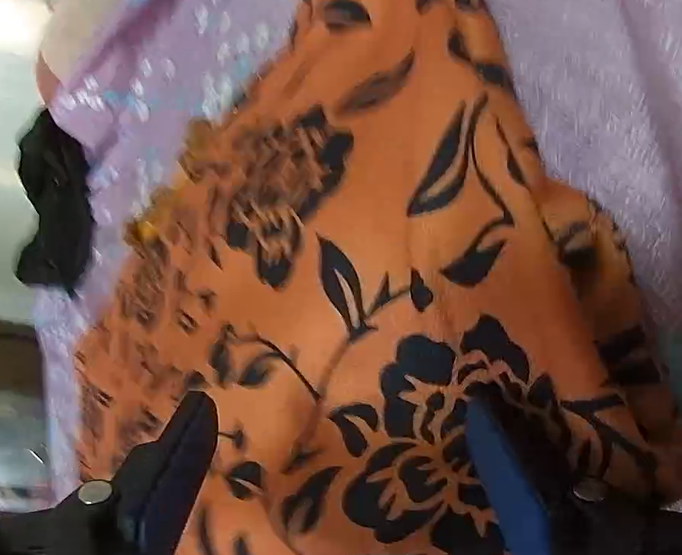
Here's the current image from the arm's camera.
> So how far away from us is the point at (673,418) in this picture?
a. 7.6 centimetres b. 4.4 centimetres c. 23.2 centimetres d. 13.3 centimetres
a
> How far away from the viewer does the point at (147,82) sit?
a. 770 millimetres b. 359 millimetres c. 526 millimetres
c
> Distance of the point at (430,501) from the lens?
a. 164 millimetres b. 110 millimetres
b
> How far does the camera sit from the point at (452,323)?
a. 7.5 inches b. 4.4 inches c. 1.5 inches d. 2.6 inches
b
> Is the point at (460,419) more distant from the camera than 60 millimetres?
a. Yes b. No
a
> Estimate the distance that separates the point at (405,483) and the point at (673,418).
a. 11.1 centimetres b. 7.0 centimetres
b
